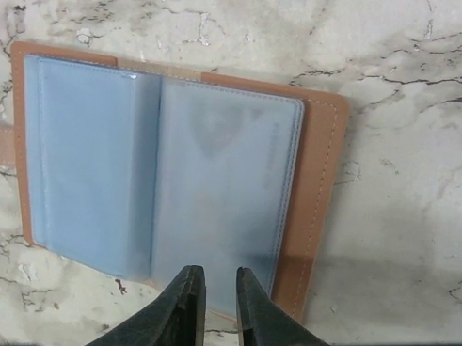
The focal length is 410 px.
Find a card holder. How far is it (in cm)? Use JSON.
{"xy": [160, 151], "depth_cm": 17.4}
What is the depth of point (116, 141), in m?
0.176
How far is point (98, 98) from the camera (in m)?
0.175
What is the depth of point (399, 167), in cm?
14.7
